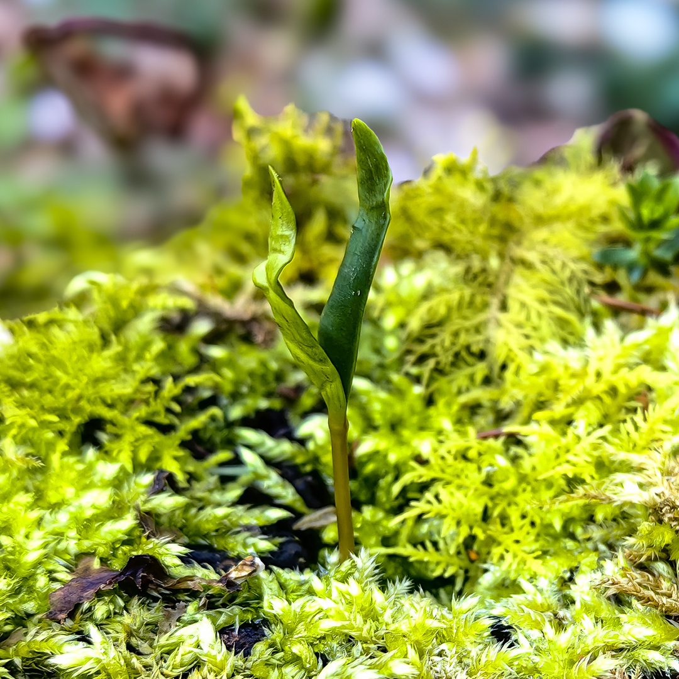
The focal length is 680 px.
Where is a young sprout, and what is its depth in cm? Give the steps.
Position in the image: (337, 310)
Edge pixels: (341, 557), (354, 123)
Span in the image = √((354 - 341)² + (557 - 123)²) = 434 px
Actual span ≈ 4.9 cm
Depth = focal length × actual span / span in the image = 680 × 4.9 / 434 = 7.7 cm
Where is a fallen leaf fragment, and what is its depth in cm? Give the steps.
Position in the image: (141, 578)
Edge pixels: (51, 595), (263, 566)
Span in the image = √((263 - 51)² + (595 - 566)²) = 214 px
Actual span ≈ 2.5 cm
Depth = focal length × actual span / span in the image = 680 × 2.5 / 214 = 7.9 cm
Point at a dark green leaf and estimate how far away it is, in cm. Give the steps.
Position in the image: (357, 256)
Edge pixels: (345, 395), (375, 136)
Span in the image = √((375 - 345)² + (395 - 136)²) = 261 px
Actual span ≈ 2.9 cm
Depth = focal length × actual span / span in the image = 680 × 2.9 / 261 = 7.6 cm
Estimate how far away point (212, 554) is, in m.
0.089
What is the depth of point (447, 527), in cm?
9.5
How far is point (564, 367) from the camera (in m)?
0.106
